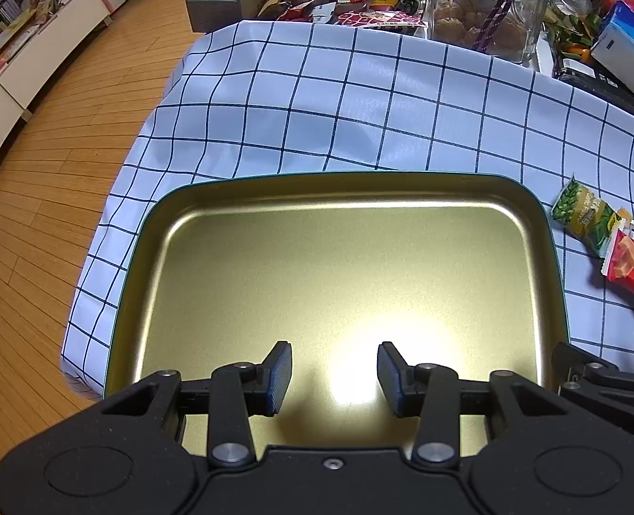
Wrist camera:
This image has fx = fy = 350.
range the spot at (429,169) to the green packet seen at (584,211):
5.1 inches
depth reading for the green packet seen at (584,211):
8.0 inches
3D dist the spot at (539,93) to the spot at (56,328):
37.5 inches
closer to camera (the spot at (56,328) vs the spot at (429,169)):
the spot at (429,169)
